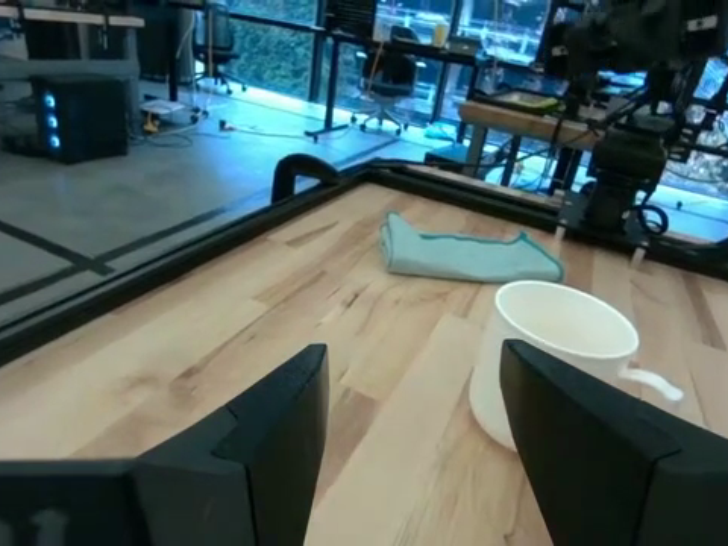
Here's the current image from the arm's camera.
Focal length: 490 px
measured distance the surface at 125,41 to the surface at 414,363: 139.9 inches
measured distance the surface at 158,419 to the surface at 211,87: 212.7 inches
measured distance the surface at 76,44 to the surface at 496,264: 134.7 inches
